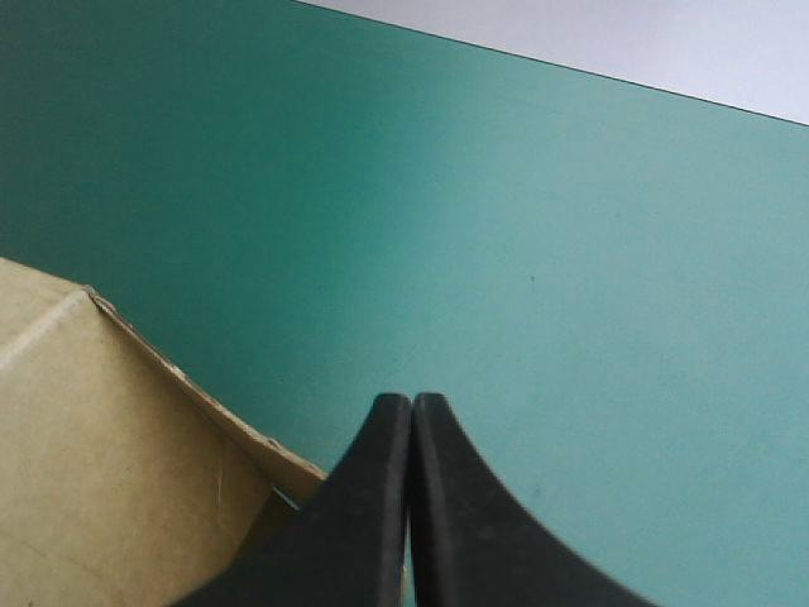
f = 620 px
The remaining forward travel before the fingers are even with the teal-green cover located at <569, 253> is 343 mm.
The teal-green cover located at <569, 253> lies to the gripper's right.
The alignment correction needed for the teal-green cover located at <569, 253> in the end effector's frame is 123 mm to the right and 79 mm down.
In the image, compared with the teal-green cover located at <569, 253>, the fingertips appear lower.
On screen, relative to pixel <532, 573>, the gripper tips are higher.
